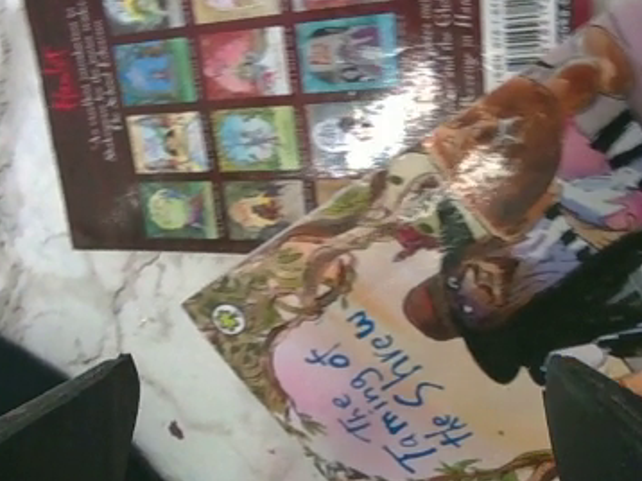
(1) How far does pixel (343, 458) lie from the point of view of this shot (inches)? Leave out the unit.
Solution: 10.1
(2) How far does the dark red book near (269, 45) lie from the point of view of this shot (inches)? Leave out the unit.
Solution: 8.8
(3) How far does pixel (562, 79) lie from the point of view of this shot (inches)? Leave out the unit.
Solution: 6.8
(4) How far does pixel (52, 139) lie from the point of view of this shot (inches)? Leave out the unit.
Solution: 10.8
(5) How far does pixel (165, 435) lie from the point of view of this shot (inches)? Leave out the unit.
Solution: 12.4
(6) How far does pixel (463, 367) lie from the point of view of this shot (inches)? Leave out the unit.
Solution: 8.7
